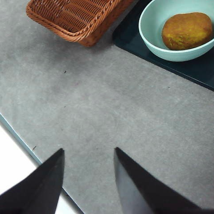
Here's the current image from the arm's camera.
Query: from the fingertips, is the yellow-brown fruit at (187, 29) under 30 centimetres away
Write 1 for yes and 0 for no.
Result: 1
